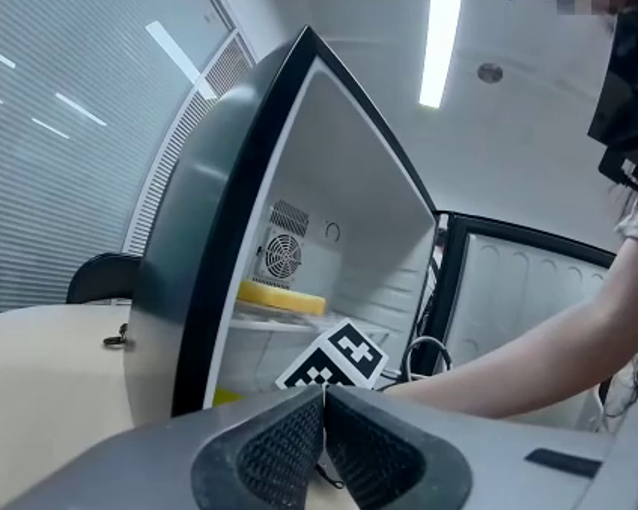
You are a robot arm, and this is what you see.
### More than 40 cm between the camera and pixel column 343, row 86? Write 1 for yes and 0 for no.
0

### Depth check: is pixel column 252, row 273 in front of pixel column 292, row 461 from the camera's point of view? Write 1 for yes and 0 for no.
0

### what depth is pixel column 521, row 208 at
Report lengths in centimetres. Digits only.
219.9

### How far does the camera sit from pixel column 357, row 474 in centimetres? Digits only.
7.0

